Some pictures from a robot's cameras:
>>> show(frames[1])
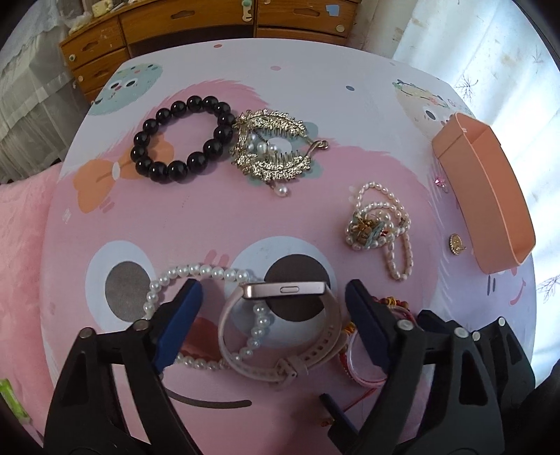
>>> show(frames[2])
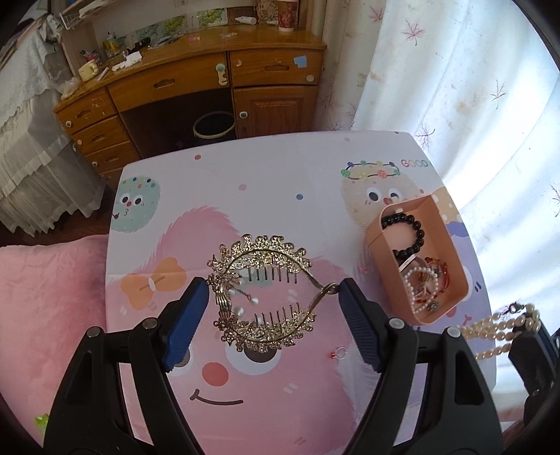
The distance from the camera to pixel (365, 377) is 212 millimeters.
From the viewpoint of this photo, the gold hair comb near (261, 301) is 260 millimeters away.
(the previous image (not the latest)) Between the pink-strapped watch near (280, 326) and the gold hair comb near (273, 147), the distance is 125 millimeters.
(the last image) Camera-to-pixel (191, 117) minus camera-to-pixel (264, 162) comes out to 705 millimeters.
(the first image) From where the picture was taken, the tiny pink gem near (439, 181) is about 171 millimeters away.
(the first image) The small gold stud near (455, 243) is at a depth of 145 millimeters.
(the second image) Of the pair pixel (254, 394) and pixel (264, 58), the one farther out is pixel (264, 58).
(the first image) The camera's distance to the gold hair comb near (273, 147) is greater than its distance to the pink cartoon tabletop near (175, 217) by 21 millimeters.
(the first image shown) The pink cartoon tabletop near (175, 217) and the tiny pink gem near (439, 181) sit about 244 millimeters from each other.
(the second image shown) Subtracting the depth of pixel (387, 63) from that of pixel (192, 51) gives 185 millimeters.
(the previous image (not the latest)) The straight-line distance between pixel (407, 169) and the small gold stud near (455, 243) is 85 millimeters.
